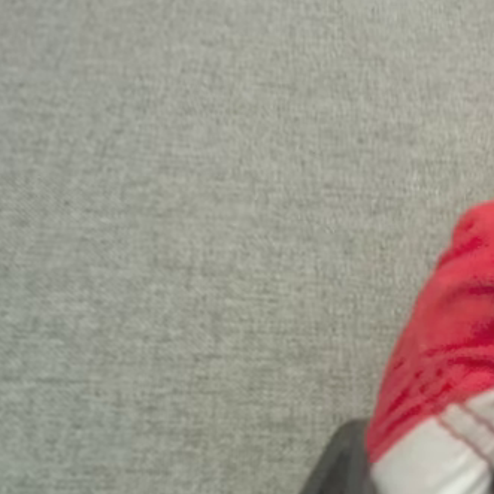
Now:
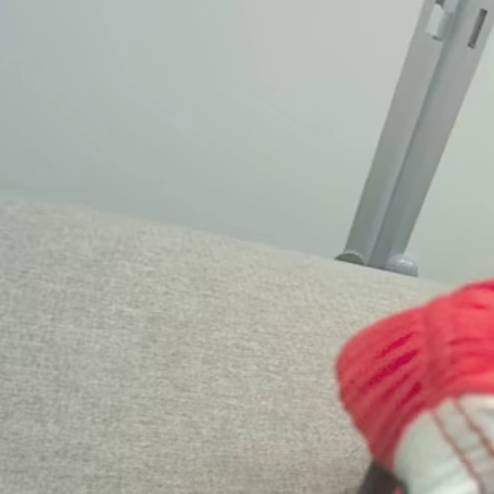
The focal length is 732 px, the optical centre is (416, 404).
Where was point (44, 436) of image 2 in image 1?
[354, 117]
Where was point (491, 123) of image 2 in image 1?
out of view
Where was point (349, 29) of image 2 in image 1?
out of view
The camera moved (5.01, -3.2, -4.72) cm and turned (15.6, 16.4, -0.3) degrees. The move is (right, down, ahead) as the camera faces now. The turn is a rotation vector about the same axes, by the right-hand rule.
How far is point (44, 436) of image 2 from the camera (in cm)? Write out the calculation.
Same point in image 1: (354, 117)
Lens distortion: small
Without the rotation = (354, 117) rotated by (-15.6, -16.4, 0.3) degrees = (143, 319)
Parallax in y = 319 - 436 = -117 px
Pixels from centre = 319 - 404 = -85 px
Depth = (focal length × move down - pixels from centre × move ahead) / parallax = (732 × (-3.2) - (-85) × (-4.72)) / (-117) = (-2342.4 - 401.2) / (-117) = -2743.6 / (-117) = 23.4 cm
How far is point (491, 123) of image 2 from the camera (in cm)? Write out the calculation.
Same point in image 1: out of view, so can't triangulate
Depth by eye ≈ 70.5 cm
